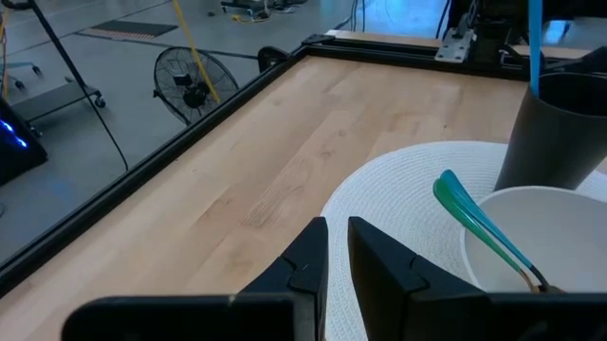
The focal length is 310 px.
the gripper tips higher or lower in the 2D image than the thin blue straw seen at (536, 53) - lower
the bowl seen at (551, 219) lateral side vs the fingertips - right
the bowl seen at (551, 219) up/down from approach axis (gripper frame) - down 6.6 cm
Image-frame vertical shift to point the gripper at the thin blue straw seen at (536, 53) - up
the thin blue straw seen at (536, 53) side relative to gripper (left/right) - right
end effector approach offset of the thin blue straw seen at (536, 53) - 18.3 cm
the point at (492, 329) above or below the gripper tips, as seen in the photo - below
